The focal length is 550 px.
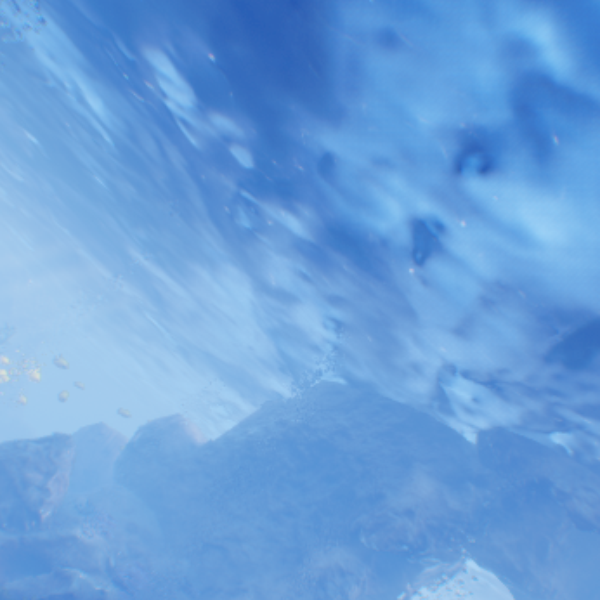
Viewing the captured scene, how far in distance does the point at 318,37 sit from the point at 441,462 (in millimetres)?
12719

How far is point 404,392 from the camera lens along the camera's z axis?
17893 millimetres

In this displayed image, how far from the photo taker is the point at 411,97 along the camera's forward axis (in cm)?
943

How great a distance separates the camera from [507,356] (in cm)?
1280

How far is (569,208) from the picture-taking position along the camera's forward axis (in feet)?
29.3

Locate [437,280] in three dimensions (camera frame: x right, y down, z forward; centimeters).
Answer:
(304, -36, 1241)

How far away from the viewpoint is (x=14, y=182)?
28933 mm

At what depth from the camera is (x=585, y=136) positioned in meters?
7.98

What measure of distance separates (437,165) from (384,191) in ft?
5.17

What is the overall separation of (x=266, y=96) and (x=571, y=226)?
20.6 ft

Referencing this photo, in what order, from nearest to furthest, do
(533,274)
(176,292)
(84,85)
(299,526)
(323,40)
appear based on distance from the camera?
(323,40)
(533,274)
(84,85)
(299,526)
(176,292)

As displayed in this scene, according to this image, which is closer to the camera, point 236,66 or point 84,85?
point 236,66

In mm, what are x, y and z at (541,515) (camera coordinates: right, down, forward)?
(6744, 6041, 14680)

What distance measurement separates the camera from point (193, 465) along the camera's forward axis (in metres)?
20.8

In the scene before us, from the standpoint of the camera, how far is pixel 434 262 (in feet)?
39.6

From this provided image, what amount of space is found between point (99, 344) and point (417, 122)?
5175cm

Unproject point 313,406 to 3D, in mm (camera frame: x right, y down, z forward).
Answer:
(483, 3985, 19919)

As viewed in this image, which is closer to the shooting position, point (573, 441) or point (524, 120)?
point (524, 120)

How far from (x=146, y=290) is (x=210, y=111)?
16.8 metres

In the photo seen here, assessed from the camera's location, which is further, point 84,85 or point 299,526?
point 299,526

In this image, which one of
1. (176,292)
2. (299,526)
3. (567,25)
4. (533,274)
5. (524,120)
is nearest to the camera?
(567,25)

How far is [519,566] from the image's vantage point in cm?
1504

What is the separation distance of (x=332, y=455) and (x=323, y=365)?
3461 mm
